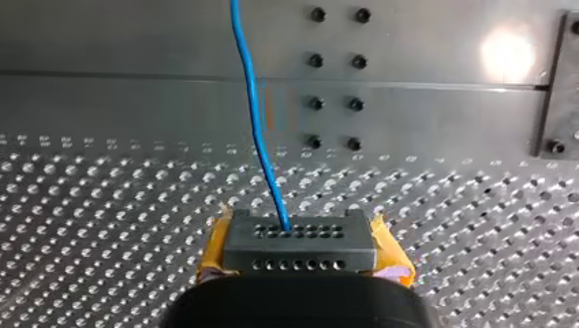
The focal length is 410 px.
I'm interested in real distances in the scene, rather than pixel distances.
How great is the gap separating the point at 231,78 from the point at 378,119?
4.49 inches

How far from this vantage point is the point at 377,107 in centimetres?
30.2

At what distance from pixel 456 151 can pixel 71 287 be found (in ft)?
1.21

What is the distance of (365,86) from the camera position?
298mm

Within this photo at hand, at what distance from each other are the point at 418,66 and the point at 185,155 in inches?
7.50

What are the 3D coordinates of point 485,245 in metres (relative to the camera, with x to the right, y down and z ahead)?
(0.154, 0.055, 0.328)

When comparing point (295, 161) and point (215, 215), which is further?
point (215, 215)

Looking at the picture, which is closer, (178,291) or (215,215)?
(215,215)

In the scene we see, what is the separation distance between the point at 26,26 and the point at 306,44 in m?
0.21

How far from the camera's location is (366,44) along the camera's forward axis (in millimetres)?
287

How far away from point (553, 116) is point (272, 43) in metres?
0.20

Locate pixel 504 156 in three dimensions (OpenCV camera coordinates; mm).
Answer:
(156, -14, 303)

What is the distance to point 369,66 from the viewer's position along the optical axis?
0.29m

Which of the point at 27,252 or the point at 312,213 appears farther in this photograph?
the point at 27,252

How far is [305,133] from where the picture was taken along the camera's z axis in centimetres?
31.5

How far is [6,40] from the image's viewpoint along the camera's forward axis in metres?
0.32

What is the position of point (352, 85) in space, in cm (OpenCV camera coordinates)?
(4.5, -6.5, 29.8)

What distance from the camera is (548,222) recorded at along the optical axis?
31.5 cm

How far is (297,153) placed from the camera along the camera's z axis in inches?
12.65

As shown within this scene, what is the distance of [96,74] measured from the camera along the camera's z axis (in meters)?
0.32

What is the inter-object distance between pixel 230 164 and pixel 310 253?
0.763 ft

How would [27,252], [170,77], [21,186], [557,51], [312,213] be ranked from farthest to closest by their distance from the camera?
[27,252] > [21,186] > [312,213] > [170,77] > [557,51]

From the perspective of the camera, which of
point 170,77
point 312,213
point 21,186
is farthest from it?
point 21,186
